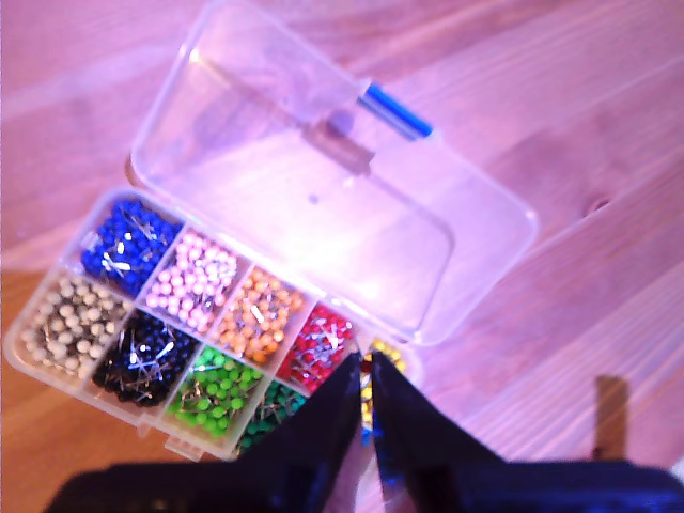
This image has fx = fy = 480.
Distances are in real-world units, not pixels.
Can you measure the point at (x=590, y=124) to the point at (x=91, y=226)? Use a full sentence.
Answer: The vector from the point at (x=590, y=124) to the point at (x=91, y=226) has a length of 8.6 inches.
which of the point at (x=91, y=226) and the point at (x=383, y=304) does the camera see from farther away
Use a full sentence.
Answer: Out of the point at (x=91, y=226) and the point at (x=383, y=304), the one further from the camera is the point at (x=383, y=304).
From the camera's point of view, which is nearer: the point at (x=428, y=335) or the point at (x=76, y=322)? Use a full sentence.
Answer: The nearer to the camera, of the point at (x=428, y=335) and the point at (x=76, y=322), is the point at (x=76, y=322).
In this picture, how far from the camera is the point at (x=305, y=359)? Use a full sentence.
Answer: The camera is separated from the point at (x=305, y=359) by 7.0 inches.
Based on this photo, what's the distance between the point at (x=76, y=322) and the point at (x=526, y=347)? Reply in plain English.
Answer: Straight-line distance, the point at (x=76, y=322) to the point at (x=526, y=347): 7.0 inches.
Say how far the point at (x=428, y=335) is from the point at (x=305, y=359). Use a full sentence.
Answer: distance from the point at (x=428, y=335) to the point at (x=305, y=359) is roughly 2.2 inches
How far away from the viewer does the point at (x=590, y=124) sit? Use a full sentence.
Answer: The z-distance from the camera to the point at (x=590, y=124) is 9.2 inches.
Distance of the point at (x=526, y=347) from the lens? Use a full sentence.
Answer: From where the picture was taken, the point at (x=526, y=347) is about 8.5 inches away.
